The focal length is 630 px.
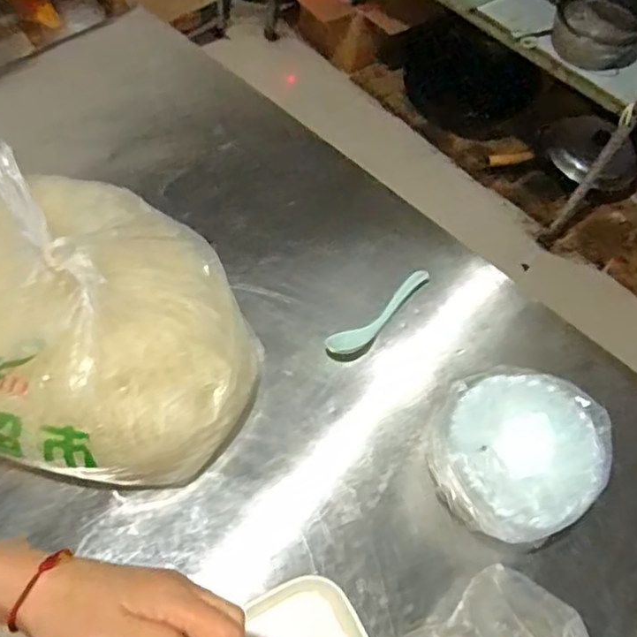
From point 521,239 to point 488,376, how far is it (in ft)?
4.255

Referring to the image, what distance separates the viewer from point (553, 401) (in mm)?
633

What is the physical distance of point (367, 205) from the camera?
836mm

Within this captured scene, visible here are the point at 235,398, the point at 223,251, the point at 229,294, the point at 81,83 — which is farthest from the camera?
the point at 81,83

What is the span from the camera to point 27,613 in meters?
0.347

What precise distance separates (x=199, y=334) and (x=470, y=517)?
0.313m

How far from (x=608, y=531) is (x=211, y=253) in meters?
0.505

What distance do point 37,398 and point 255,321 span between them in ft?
0.831

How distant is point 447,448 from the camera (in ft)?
1.933

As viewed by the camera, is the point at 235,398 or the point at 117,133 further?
the point at 117,133

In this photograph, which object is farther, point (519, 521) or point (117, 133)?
point (117, 133)

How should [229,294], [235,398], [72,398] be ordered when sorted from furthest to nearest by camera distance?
[229,294], [235,398], [72,398]

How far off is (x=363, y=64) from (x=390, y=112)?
0.195 meters

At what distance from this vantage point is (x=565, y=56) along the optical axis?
1.483 metres

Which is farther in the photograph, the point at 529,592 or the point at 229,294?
the point at 229,294

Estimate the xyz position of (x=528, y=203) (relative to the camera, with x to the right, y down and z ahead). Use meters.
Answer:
(0.637, -0.350, 1.871)

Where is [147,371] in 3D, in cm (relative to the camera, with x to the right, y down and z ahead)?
(-15.2, 4.6, 56.6)

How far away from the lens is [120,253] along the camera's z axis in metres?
0.586

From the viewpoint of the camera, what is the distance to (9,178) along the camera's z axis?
0.516m

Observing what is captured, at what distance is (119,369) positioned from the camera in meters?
0.545

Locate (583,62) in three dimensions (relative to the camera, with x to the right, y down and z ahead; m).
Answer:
(0.642, -0.621, 1.477)

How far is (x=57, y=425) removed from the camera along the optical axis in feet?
1.789

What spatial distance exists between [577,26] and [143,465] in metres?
1.460
